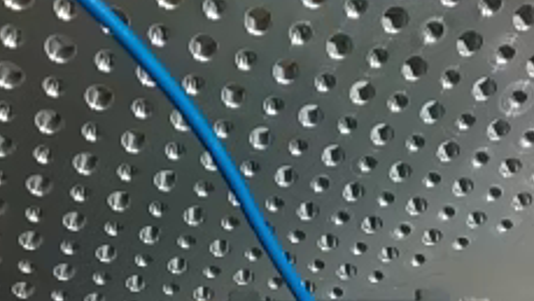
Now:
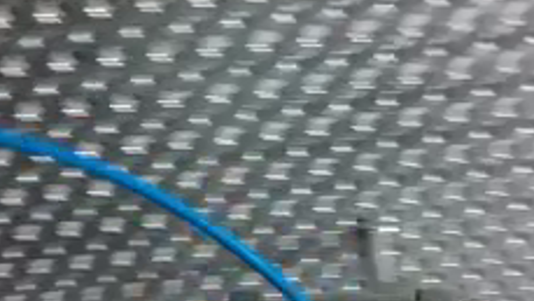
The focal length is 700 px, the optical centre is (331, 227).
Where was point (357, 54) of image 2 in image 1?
out of view
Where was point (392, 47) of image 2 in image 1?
out of view
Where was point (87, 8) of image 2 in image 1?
out of view
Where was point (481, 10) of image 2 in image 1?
out of view
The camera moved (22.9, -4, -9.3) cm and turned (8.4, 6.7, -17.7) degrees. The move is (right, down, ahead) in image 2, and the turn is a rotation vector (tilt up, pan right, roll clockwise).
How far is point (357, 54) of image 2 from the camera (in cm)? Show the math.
Same point in image 1: out of view, so can't triangulate
Estimated depth ≈ 28.6 cm
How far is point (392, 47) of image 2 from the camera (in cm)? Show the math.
Same point in image 1: out of view, so can't triangulate
Estimated depth ≈ 28.4 cm
